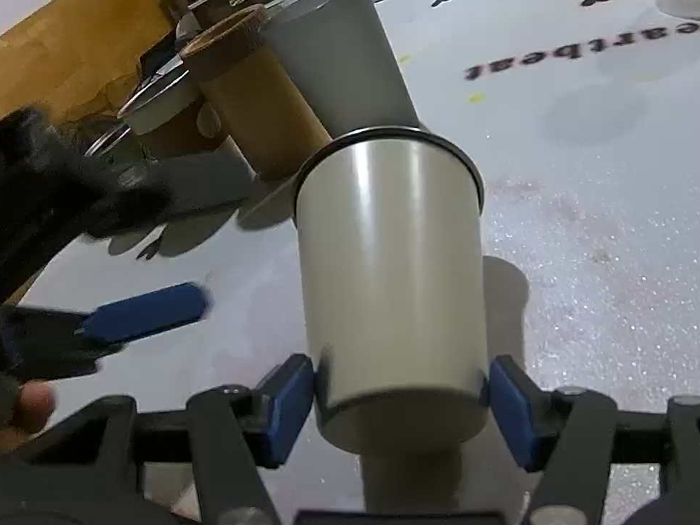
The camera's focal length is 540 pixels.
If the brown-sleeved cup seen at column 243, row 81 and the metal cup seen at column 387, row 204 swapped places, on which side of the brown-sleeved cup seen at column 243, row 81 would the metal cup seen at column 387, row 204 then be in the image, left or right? left
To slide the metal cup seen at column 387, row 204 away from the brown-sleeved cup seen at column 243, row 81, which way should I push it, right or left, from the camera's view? right
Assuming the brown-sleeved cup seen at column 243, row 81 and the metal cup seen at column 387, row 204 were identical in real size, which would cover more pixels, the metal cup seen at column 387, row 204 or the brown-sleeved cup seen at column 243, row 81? the metal cup
